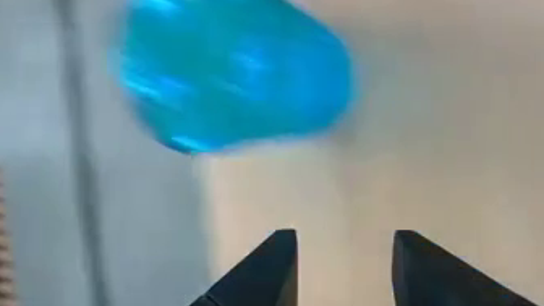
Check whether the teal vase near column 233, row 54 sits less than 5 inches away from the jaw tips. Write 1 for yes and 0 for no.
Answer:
1
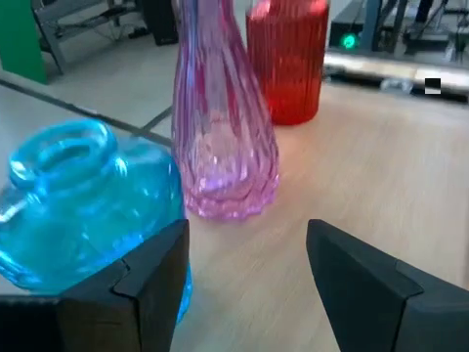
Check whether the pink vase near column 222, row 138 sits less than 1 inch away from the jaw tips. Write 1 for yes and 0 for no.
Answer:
0
